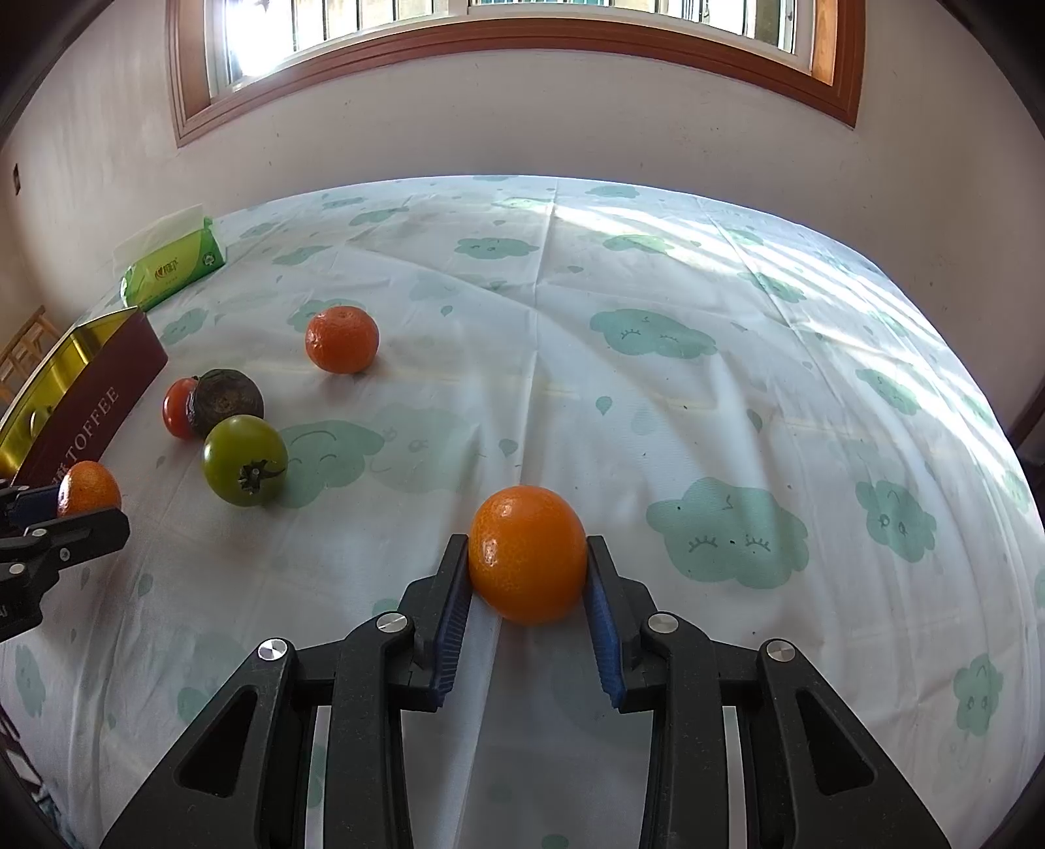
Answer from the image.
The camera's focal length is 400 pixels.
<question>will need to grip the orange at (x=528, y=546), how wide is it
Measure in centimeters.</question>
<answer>3.2 cm.</answer>
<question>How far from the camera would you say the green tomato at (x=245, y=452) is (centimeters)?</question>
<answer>12.0 cm.</answer>
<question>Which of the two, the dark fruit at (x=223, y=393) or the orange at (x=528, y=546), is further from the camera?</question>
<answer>The dark fruit.</answer>
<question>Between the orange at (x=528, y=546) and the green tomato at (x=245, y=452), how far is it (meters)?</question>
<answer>0.106 m.</answer>
